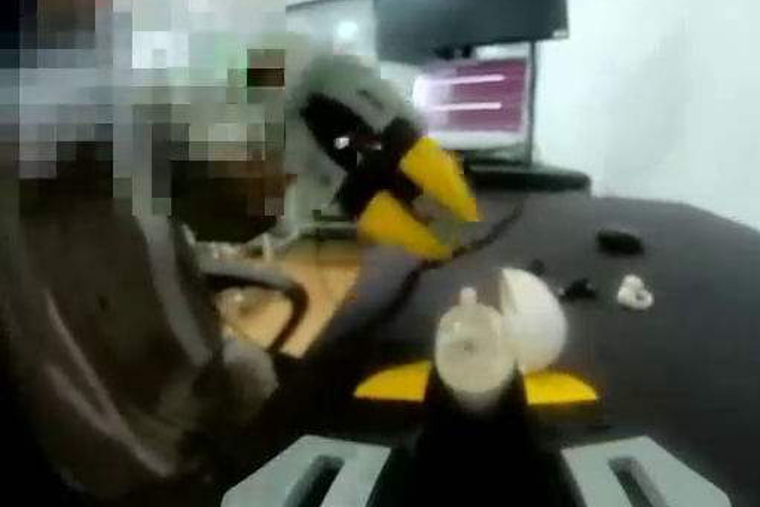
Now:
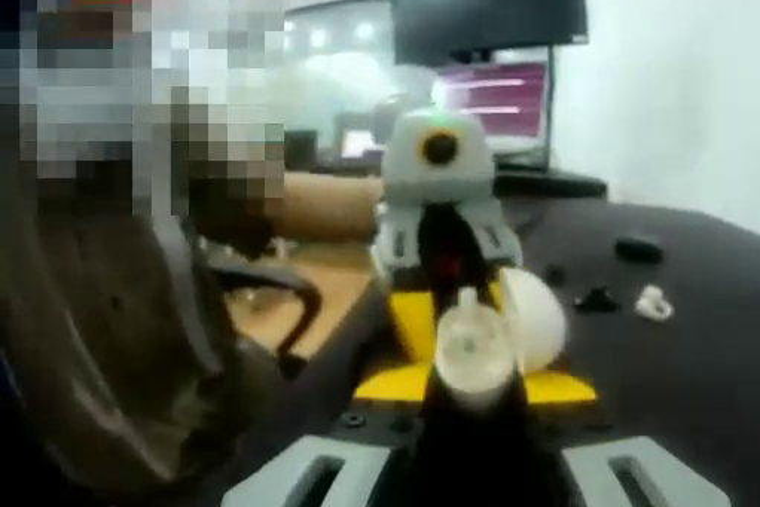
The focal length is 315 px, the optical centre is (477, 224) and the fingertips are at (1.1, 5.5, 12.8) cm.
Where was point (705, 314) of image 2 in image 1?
[691, 305]
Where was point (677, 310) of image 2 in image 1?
[658, 299]
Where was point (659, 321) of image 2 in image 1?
[641, 310]
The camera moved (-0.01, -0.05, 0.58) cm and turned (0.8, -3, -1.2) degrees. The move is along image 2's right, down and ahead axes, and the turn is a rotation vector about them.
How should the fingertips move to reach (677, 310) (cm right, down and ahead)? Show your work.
In image 1: (658, 299)
Lens distortion: too large to triangulate
Depth ≈ 20.2 cm
Right of the camera ≈ 15.5 cm
Down from the camera ≈ 6.7 cm
Offset = (right, down, depth) − fingertips = (15.5, 6.7, 20.2) − (1.1, 5.5, 12.8) = (14.4, 1.2, 7.4) cm
Would the fingertips close on that exact spot? no
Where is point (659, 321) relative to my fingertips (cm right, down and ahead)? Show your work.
In image 1: (641, 310)
Lens distortion: too large to triangulate
Depth ≈ 18.6 cm
Right of the camera ≈ 12.8 cm
Down from the camera ≈ 6.8 cm
Offset = (right, down, depth) − fingertips = (12.8, 6.8, 18.6) − (1.1, 5.5, 12.8) = (11.7, 1.3, 5.8) cm
Would the fingertips close on that exact spot? no
